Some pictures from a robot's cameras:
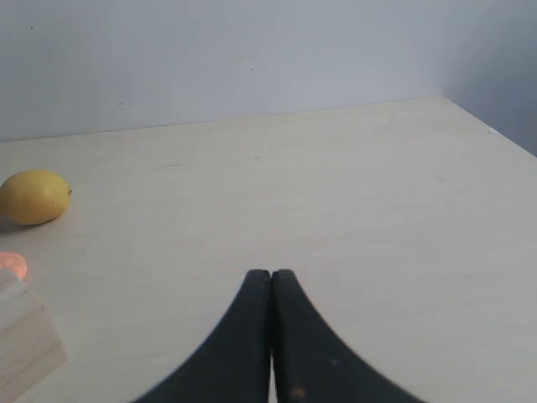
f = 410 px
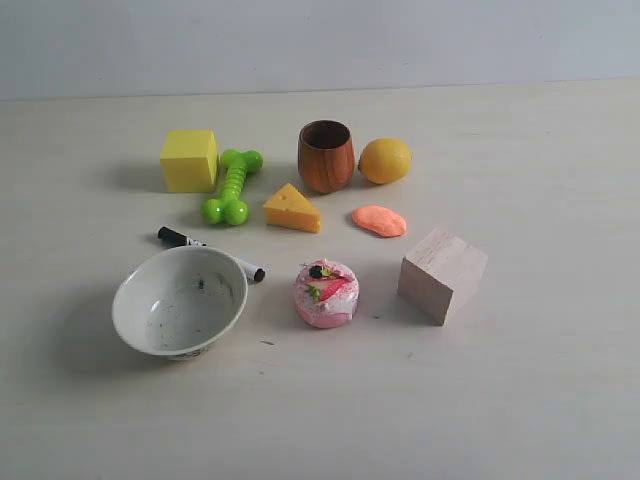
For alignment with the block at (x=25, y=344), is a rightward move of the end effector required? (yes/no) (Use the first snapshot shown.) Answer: no
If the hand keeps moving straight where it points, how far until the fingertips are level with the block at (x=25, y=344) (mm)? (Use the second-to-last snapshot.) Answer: approx. 124 mm
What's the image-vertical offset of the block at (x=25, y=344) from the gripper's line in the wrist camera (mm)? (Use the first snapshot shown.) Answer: down: 123 mm
